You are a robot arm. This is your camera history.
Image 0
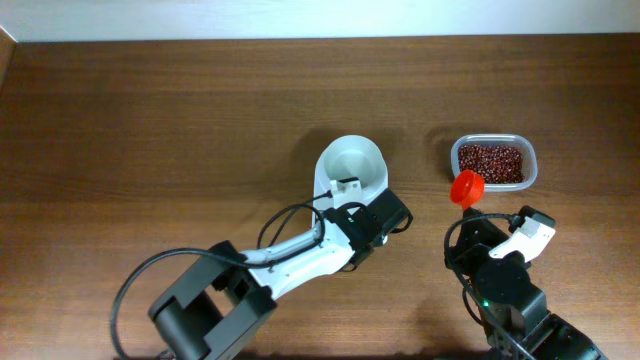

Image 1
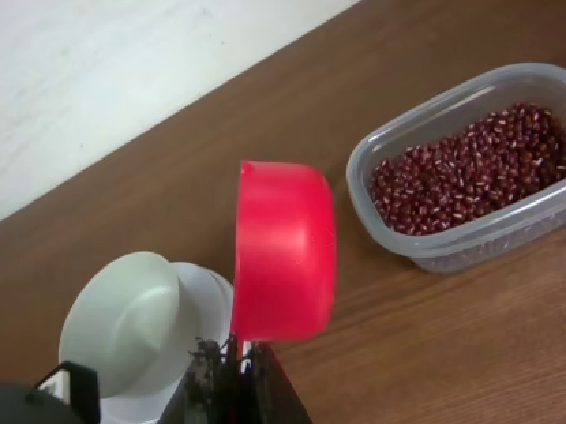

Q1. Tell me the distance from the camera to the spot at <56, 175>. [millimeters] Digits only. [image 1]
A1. 678

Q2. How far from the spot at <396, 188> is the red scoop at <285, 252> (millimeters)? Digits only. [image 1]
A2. 257

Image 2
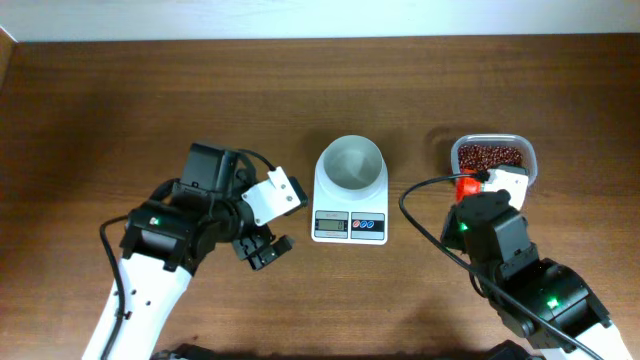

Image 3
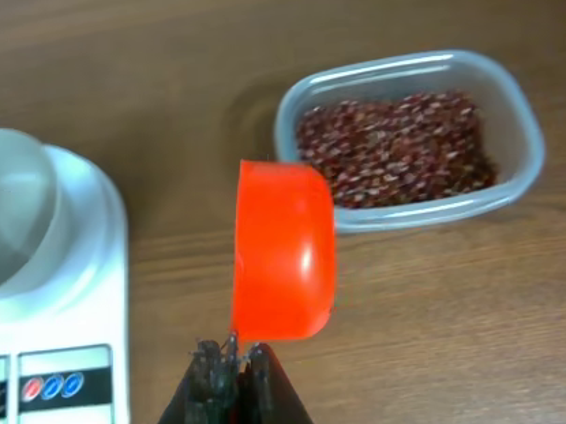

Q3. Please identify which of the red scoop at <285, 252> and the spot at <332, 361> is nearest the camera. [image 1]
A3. red scoop at <285, 252>

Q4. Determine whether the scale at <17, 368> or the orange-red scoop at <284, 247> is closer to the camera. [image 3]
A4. orange-red scoop

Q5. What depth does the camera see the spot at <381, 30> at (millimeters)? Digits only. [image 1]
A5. 547

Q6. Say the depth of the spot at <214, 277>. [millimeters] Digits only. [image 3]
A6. 334

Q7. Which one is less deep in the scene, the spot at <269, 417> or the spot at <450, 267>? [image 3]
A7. spot at <269, 417>

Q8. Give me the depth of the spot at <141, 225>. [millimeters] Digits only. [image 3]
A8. 351

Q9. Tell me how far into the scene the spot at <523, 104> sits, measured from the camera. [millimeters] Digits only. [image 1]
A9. 337

